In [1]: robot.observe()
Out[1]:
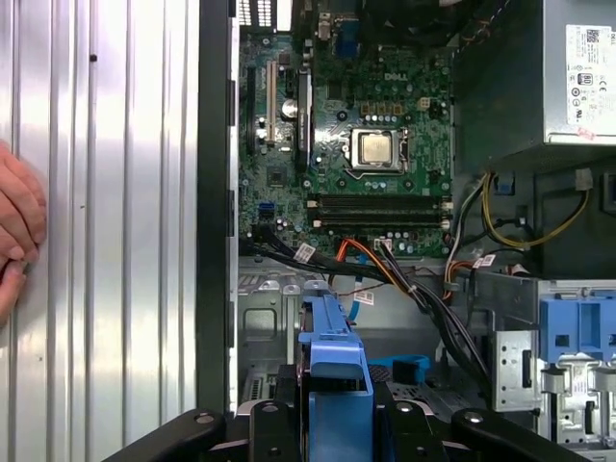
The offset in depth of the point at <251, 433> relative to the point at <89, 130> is -0.330m.
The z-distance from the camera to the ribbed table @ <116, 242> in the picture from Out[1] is 0.424m.
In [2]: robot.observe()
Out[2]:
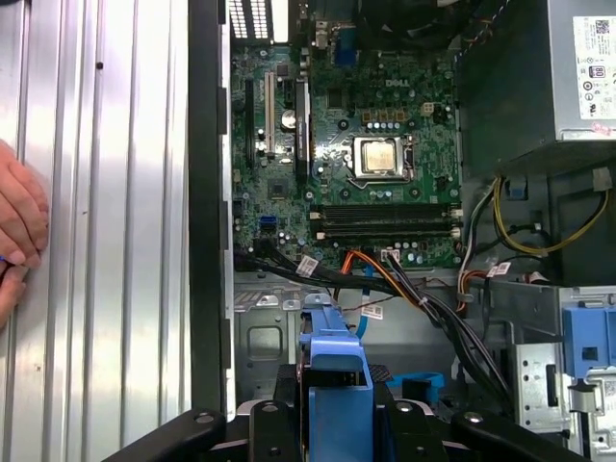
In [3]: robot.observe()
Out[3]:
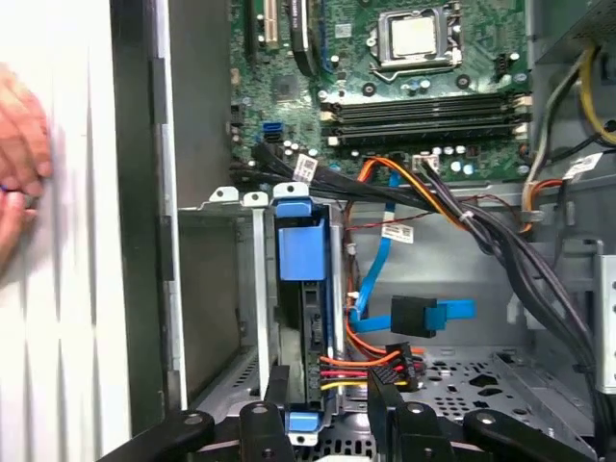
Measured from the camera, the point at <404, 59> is 0.313m away.
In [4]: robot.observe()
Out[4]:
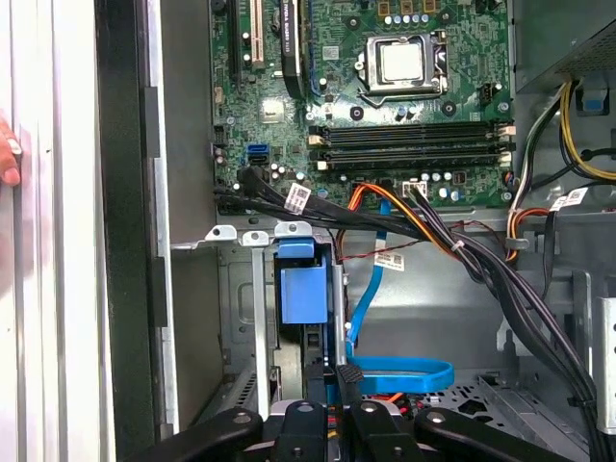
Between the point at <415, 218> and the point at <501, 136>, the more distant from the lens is the point at <501, 136>.
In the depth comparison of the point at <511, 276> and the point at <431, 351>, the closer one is the point at <511, 276>.
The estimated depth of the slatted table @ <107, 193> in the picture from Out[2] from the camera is 0.421m.
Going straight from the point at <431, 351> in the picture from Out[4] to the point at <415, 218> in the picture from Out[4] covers 0.141m.
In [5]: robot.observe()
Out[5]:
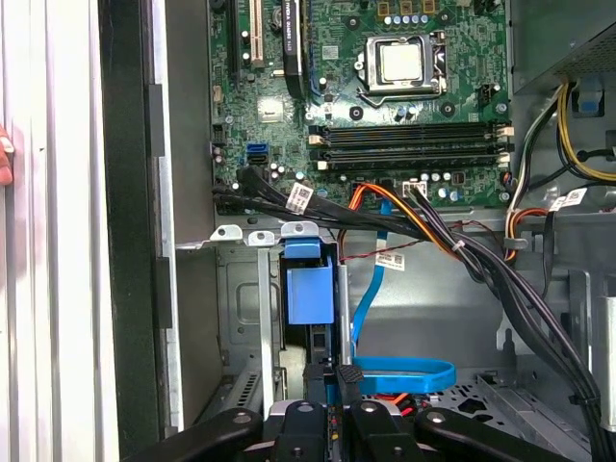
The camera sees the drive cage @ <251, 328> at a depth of 0.338m.
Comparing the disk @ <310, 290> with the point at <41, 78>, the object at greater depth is the point at <41, 78>.
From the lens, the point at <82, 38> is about 0.347m away.
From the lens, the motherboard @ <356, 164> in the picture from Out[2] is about 0.415m away.
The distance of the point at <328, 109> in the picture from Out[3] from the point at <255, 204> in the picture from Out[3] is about 0.154m.
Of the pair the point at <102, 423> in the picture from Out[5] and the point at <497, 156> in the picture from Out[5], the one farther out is the point at <102, 423> in the picture from Out[5].
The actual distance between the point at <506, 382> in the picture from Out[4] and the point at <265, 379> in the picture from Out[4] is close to 0.243m.
